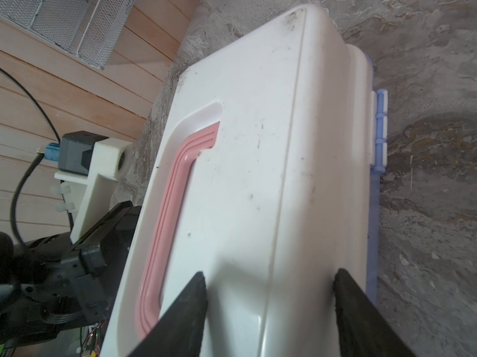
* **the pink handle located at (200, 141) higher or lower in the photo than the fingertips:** higher
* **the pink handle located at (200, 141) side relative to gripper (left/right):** left
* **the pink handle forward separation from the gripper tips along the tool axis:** 7.0 centimeters
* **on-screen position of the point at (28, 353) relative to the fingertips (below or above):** below
